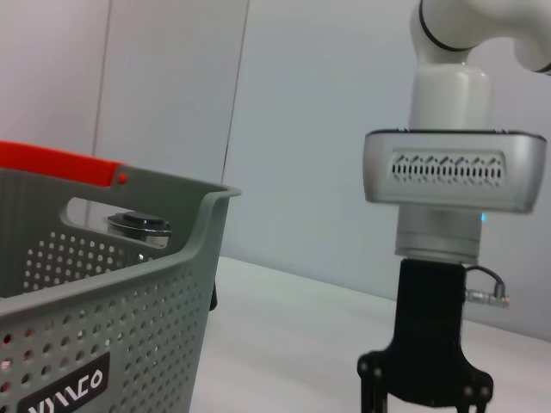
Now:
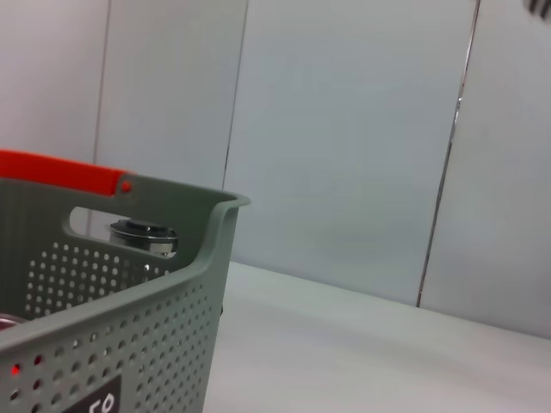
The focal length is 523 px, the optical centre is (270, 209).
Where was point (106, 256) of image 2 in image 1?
[101, 246]
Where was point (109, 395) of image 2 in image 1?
[98, 371]
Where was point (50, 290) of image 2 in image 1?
[47, 278]
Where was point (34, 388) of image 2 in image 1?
[24, 358]
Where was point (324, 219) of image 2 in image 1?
[320, 217]
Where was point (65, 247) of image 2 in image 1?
[62, 236]
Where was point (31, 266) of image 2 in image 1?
[29, 254]
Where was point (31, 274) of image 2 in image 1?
[28, 263]
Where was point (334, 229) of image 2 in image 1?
[330, 227]
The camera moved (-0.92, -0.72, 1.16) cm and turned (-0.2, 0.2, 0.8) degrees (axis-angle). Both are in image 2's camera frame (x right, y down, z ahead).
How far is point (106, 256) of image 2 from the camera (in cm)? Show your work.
Match in image 1: (101, 246)
Lens distortion: small
Corrected for the turn = (101, 246) rotated by (0.2, -0.2, -0.8) degrees = (100, 247)
Shift in y = 247 - 256 = -9 px, too small to triangulate
Depth: about 44.6 cm
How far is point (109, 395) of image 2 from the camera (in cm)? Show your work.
Match in image 1: (98, 371)
Lens distortion: small
Corrected for the turn = (98, 371) rotated by (0.2, -0.2, -0.8) degrees = (98, 372)
Shift in y = 372 - 395 = -23 px
Pixels from centre = 372 - 209 = 163 px
Depth = (focal length * move down - pixels from centre * move ahead) / shift = (523 * (-0.72) - 163 * 1.16) / (-23) = (-376.56 - 189.08) / (-23) = -565.64 / (-23) = 24.6 cm
